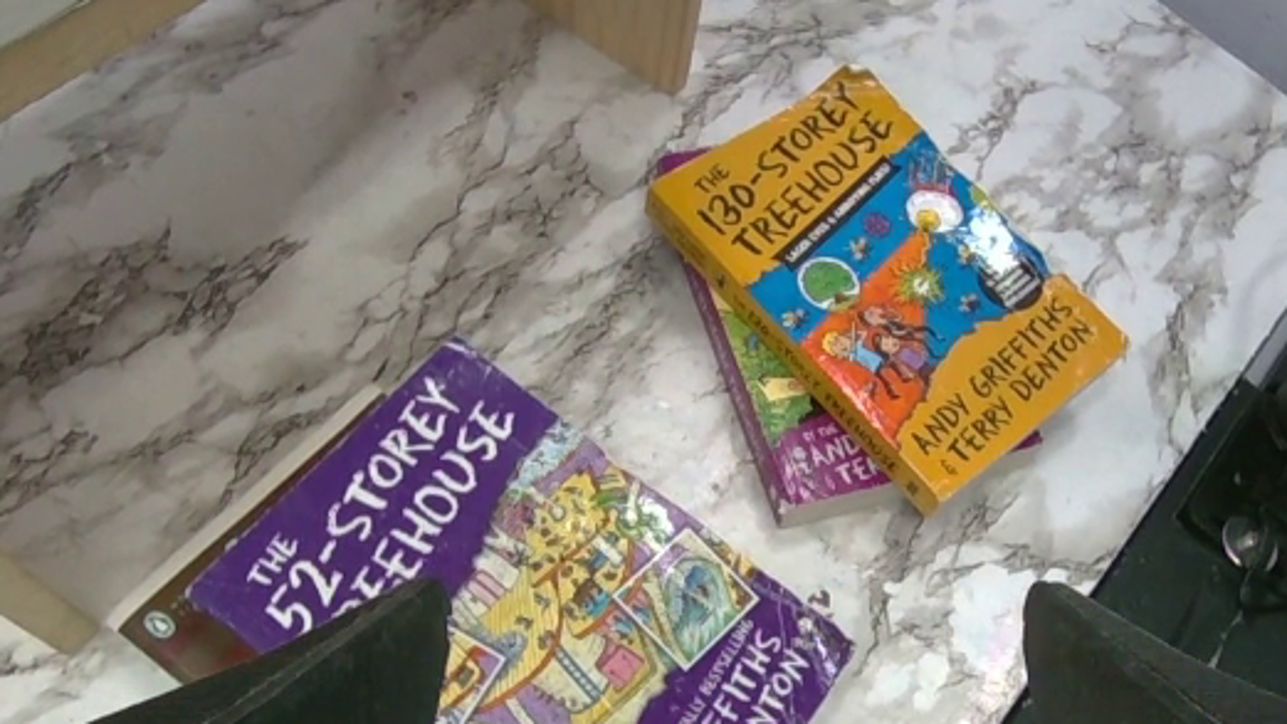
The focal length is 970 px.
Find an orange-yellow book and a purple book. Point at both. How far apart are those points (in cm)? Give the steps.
Orange-yellow book: at (927, 322), depth ~ 44.1 cm
Purple book: at (636, 678), depth ~ 34.2 cm
Gap across the image ~ 18.4 cm
Depth gap = 44.1 - 34.2 = 9.9 cm
Distance = sqrt(gap across the image**2 + depth gap**2) = sqrt(18.4**2 + 9.9**2) = 20.9 cm
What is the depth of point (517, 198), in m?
0.48
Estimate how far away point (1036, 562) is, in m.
0.46
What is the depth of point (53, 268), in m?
0.41
